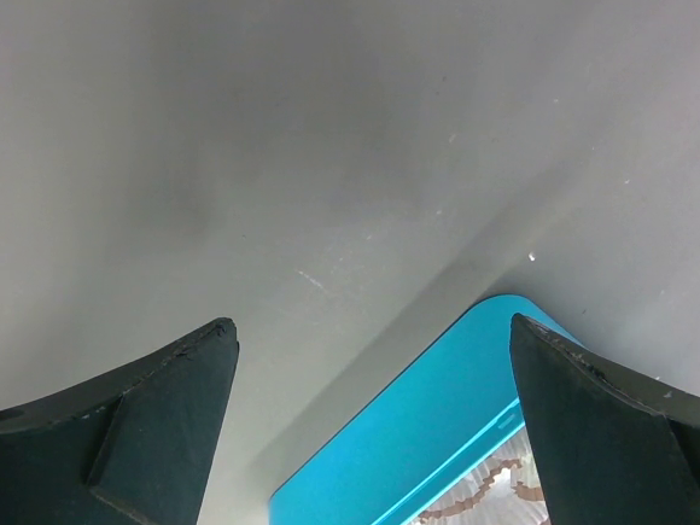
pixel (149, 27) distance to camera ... 13.7 cm.
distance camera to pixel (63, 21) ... 13.3 cm.
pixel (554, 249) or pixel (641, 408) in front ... Pixel (641, 408).
